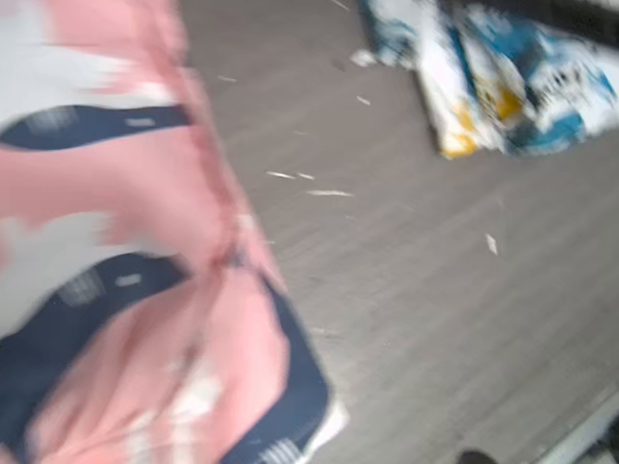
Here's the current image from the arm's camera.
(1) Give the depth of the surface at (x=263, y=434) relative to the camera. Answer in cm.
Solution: Roughly 20 cm from the viewpoint.
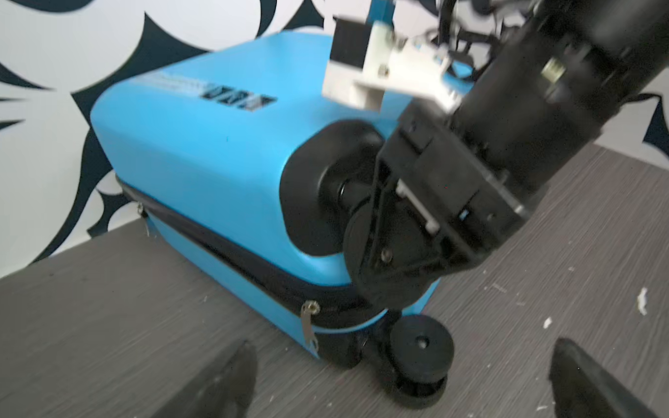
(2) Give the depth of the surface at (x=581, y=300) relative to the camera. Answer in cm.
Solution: Roughly 33 cm from the viewpoint.
